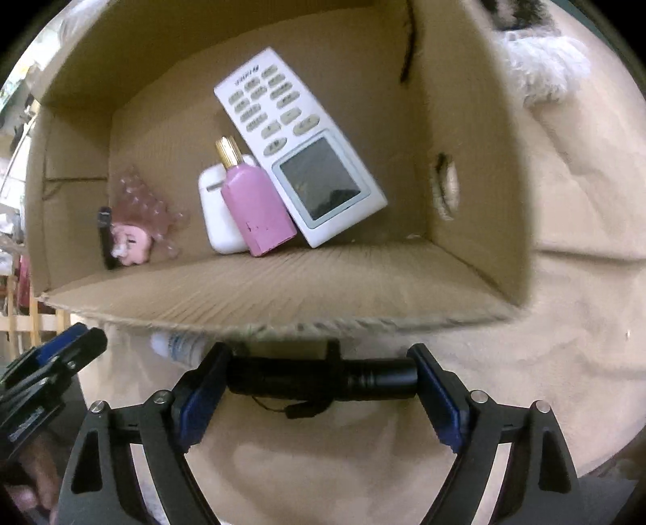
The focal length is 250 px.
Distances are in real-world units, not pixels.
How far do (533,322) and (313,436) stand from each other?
127 millimetres

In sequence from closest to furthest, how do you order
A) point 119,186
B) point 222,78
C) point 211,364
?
point 211,364, point 222,78, point 119,186

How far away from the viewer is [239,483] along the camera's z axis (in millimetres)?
115

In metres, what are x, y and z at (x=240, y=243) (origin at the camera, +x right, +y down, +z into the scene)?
(-0.040, -0.018, 0.117)

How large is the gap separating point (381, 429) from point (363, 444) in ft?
0.041

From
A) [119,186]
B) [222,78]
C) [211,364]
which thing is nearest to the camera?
[211,364]

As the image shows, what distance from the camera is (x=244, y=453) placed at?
0.385 ft

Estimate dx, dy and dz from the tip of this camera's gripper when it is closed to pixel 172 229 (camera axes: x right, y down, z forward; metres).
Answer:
(-0.102, -0.070, 0.015)

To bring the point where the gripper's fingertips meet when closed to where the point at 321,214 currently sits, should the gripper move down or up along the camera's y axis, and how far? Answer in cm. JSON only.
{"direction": "up", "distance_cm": 6.4}

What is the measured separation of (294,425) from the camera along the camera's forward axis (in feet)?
0.370

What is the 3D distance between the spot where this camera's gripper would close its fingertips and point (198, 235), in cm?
10.2

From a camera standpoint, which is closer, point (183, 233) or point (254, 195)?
point (254, 195)

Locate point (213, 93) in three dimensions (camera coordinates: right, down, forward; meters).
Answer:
(-0.072, -0.123, 0.118)

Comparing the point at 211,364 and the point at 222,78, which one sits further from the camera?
the point at 222,78

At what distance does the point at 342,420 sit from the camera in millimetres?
108

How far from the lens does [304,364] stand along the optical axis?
0.099m

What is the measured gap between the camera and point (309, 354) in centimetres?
11.5

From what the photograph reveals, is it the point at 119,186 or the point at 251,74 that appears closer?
the point at 251,74

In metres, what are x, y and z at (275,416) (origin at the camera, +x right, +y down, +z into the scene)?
(-0.024, 0.072, 0.116)

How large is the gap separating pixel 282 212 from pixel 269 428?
11.1 cm

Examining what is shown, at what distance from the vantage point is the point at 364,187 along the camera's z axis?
0.096 metres

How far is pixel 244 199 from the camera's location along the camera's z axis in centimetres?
9.8

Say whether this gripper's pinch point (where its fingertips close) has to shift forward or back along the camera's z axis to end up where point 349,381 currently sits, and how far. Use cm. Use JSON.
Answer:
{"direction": "back", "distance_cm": 3.8}

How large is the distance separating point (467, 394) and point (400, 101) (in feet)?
0.443

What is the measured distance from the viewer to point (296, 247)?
118mm

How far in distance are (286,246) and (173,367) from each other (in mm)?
110

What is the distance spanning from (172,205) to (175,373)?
11.2 cm
